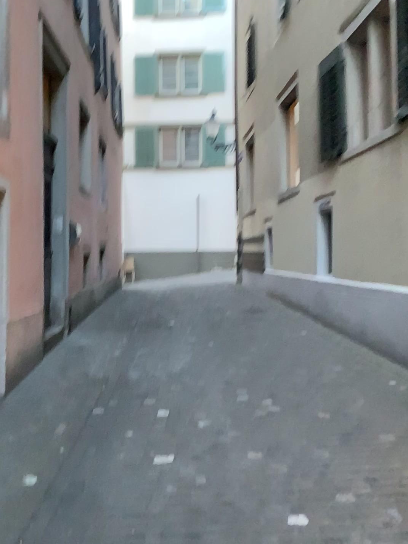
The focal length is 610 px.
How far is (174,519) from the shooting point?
2.96m

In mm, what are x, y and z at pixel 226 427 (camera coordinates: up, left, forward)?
(-1053, -149, 4228)

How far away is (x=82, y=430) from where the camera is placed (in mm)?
4239

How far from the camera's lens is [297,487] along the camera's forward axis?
10.8ft

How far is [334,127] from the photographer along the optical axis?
3255 mm

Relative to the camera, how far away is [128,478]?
11.2 feet

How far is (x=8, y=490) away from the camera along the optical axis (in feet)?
10.7

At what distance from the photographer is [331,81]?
3190 millimetres

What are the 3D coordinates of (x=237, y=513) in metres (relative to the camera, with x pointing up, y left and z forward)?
(-1.15, -0.16, 3.01)

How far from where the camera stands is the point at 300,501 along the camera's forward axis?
3.13 m

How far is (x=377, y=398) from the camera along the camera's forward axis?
479 cm

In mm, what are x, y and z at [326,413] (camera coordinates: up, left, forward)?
(-1006, -874, 4467)
